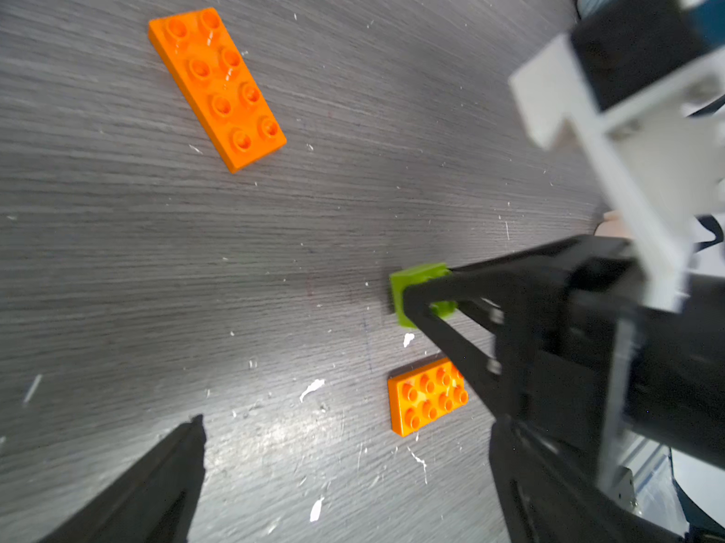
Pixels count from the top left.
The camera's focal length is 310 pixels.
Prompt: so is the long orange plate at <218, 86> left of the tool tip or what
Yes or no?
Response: Yes.

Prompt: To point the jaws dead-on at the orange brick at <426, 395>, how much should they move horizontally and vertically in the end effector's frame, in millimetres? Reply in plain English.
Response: In the gripper's frame, pointing the fingers straight at the orange brick at <426, 395> calls for a shift of 56 mm right and 76 mm down.

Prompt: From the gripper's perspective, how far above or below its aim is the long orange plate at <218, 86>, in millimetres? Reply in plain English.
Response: In the tool frame, the up-or-down offset from the tool line to the long orange plate at <218, 86> is 93 mm up.

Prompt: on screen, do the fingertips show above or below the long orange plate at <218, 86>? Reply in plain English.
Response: In the frame, the fingertips are below the long orange plate at <218, 86>.

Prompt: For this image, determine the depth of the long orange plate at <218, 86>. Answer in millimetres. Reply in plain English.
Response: The distance between the lens and the long orange plate at <218, 86> is 140 mm.

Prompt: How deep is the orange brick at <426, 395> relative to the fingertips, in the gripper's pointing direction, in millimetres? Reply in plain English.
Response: Moving straight along its axis, the tool tip reaches the level of the orange brick at <426, 395> after 84 mm.

